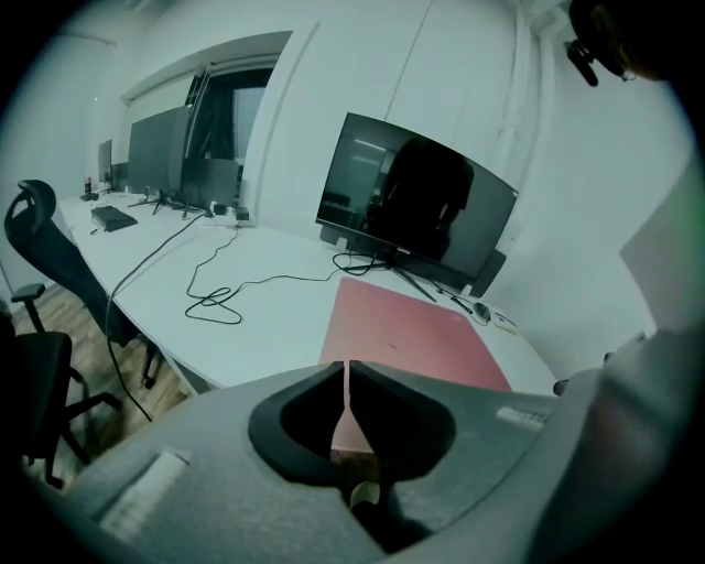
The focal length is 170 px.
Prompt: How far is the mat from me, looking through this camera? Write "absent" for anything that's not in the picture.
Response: 35.2 cm.

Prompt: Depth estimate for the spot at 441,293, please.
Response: 61.9 cm.

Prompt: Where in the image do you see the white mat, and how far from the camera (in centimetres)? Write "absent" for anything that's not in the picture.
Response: absent

